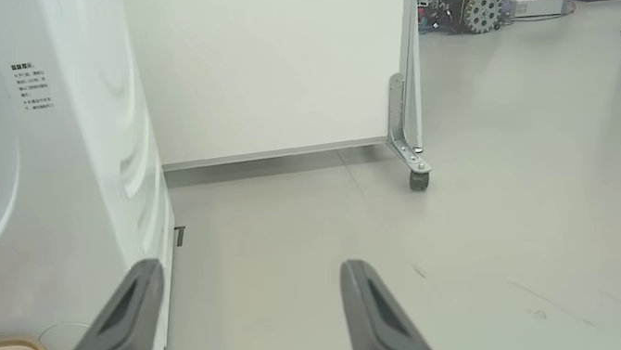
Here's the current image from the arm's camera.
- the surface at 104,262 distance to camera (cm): 53
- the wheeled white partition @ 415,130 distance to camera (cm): 121
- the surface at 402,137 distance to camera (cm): 122
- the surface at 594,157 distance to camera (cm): 118
